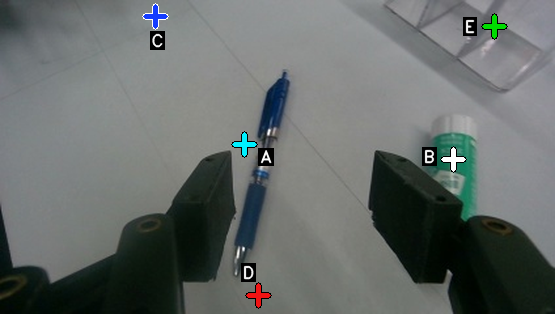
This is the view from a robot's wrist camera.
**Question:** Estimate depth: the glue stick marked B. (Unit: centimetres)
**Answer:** ~16.0 centimetres.

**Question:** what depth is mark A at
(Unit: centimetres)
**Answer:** ~20.3 centimetres.

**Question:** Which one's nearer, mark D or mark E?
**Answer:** Mark D.

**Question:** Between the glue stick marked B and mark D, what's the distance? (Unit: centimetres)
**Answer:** ~13.5 centimetres.

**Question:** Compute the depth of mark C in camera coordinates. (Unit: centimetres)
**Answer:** ~27.0 centimetres.

